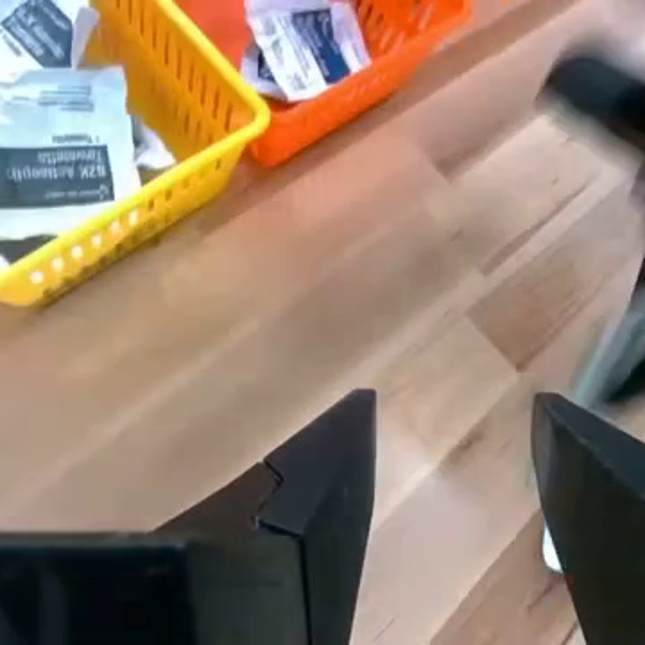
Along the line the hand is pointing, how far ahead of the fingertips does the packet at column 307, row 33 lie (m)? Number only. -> 0.200
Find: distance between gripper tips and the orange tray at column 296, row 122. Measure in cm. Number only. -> 15.9
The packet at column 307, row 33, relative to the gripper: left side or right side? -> left
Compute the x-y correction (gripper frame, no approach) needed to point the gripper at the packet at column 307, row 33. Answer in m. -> 0.056 to the left, 0.092 up
